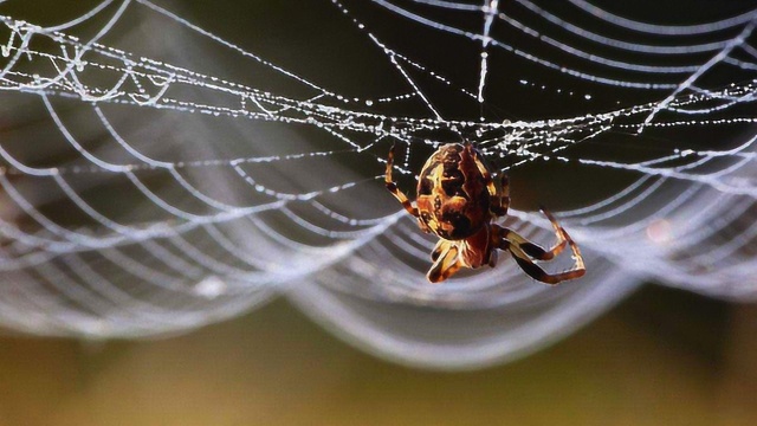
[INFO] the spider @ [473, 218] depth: 3.5in
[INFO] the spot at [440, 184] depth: 3.4in
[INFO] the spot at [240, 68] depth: 4.8in
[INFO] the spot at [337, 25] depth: 4.8in
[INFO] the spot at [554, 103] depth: 4.3in
